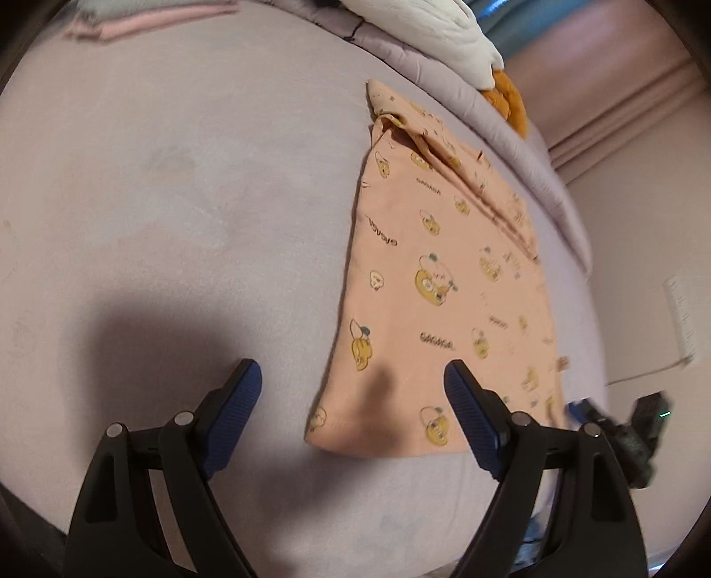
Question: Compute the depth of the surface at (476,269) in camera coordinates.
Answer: Roughly 9.2 inches.

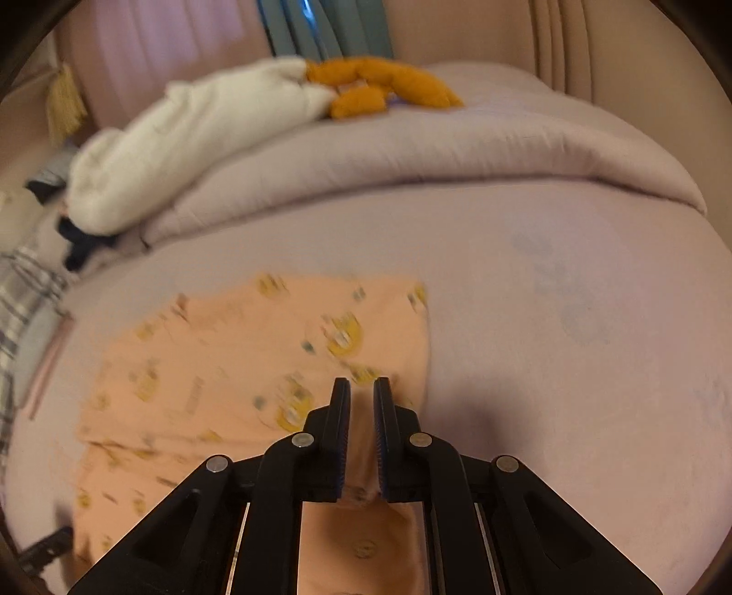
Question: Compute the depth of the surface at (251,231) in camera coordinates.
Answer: Roughly 12.3 inches.

